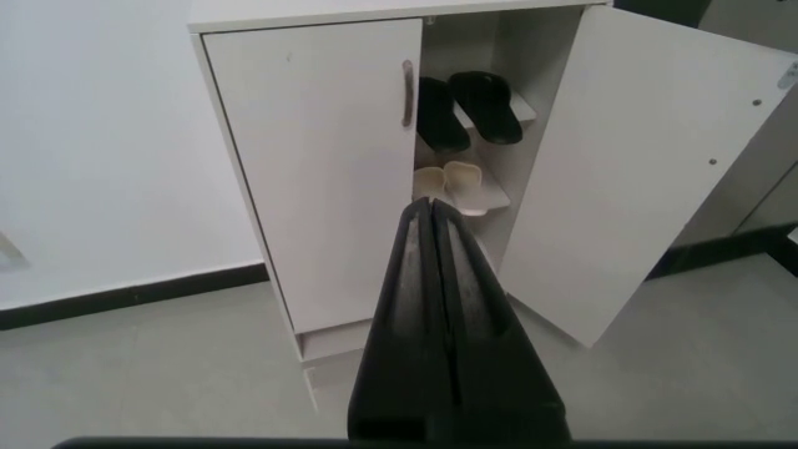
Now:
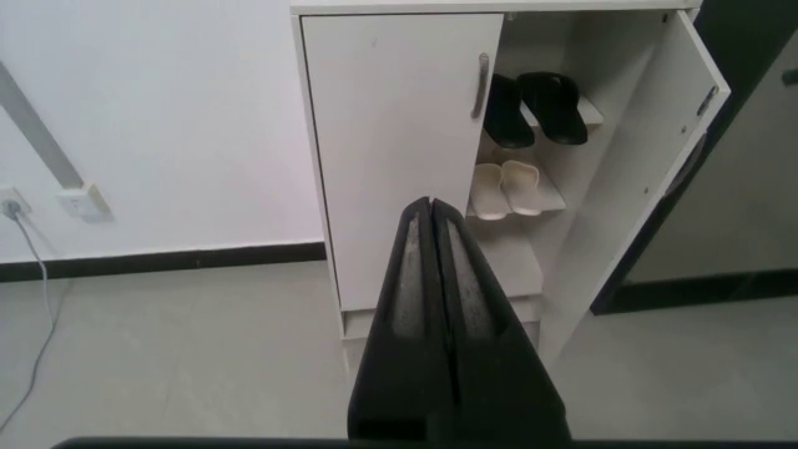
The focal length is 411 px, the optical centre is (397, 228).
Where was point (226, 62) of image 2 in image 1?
[137, 84]
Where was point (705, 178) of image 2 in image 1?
hidden
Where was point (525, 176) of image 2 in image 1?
[468, 176]
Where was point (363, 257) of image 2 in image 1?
[309, 278]
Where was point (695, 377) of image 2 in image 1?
[647, 352]
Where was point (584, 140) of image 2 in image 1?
[519, 138]
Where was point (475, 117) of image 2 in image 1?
[407, 125]
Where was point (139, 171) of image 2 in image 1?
[52, 209]
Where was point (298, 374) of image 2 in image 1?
[256, 405]
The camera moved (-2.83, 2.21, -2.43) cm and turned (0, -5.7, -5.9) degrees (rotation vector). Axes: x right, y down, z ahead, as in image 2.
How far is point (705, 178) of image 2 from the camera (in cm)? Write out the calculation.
Same point in image 1: hidden, so can't triangulate
Depth: about 77.3 cm
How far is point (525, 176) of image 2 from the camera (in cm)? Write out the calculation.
Same point in image 1: (468, 176)
Lens distortion: small
With the camera's turn undone = (468, 176) rotated by (0, 5.7, 5.9) degrees = (516, 185)
Shift in x = 516 - 525 = -9 px, too small to triangulate
Depth: about 91.1 cm
